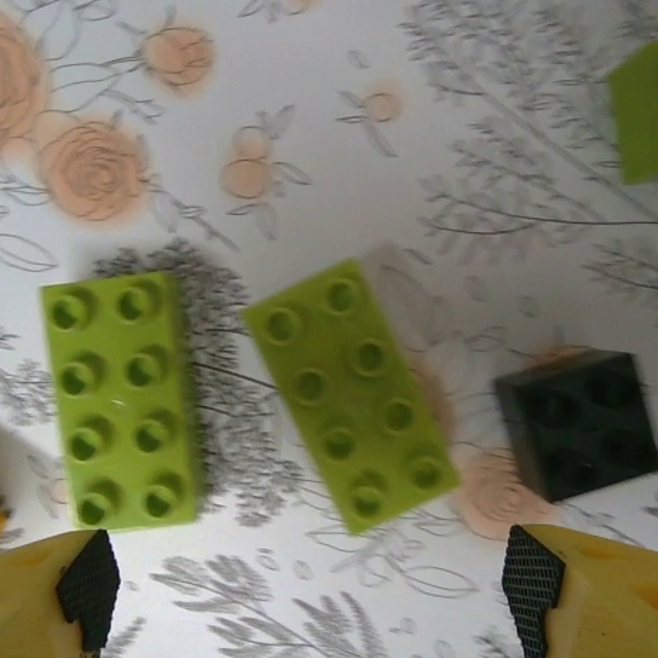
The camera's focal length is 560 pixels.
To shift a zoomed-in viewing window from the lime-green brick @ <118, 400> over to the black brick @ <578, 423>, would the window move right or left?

right

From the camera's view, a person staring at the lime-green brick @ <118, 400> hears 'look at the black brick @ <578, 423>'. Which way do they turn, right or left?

right

